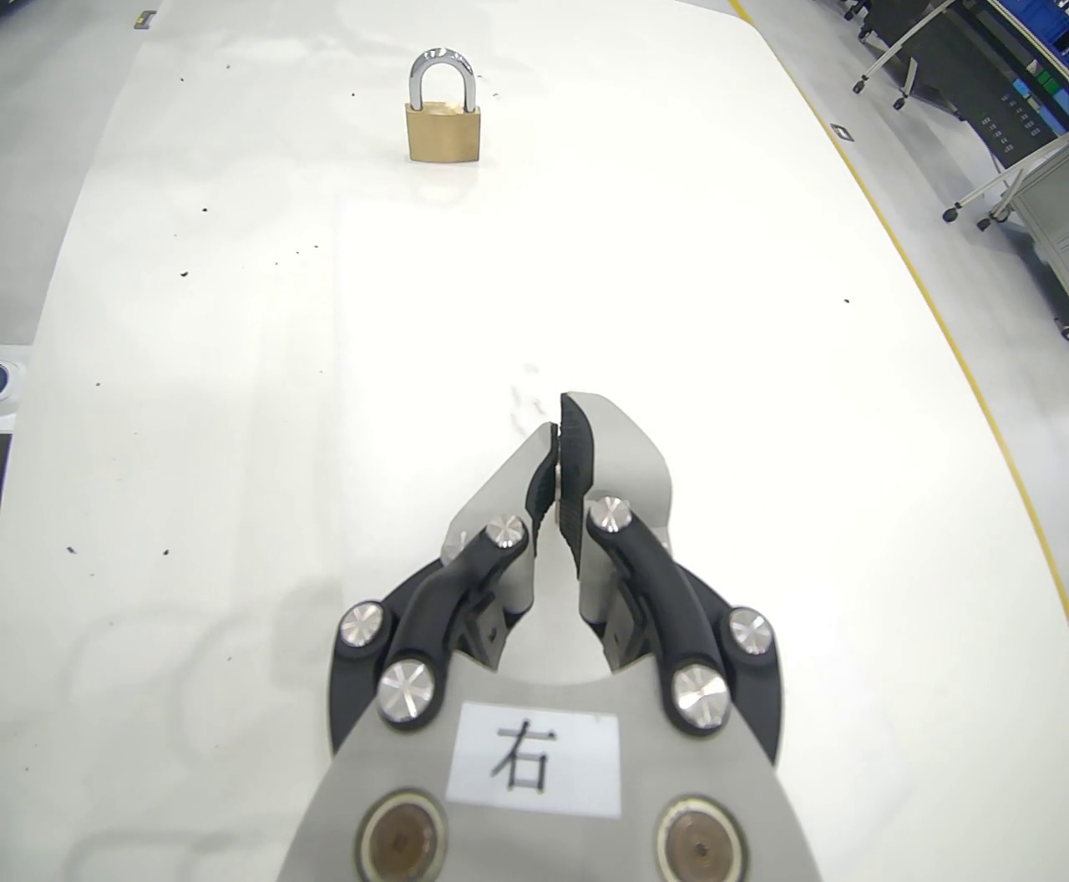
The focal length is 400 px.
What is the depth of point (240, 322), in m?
0.196
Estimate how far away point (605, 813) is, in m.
0.050
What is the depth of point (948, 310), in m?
1.537
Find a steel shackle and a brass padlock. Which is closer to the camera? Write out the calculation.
Steel shackle: pixel (436, 56), depth: about 21.3 cm
Brass padlock: pixel (443, 133), depth: about 24.0 cm
Depths: 21.3 < 24.0
Closer to the camera: steel shackle
